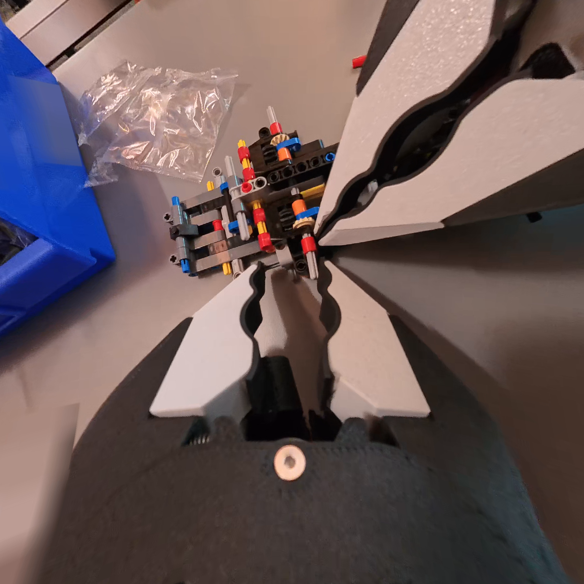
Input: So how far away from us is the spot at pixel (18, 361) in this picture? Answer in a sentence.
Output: I'd estimate 19.7cm.
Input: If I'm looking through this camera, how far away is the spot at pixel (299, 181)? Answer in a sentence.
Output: I'd say 14.5cm.
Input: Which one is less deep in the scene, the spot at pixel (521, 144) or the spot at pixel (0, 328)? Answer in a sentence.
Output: The nearer one is the spot at pixel (521, 144).
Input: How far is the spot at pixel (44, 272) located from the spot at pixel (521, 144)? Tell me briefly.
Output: Roughly 23.1cm.
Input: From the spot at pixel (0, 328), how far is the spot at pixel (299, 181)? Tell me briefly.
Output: 22.1cm
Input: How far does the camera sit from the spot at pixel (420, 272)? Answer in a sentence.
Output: That's 14.2cm.
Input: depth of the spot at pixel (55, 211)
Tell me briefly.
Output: Estimated at 15.7cm.
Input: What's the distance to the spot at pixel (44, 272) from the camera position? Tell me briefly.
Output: Estimated at 15.2cm.
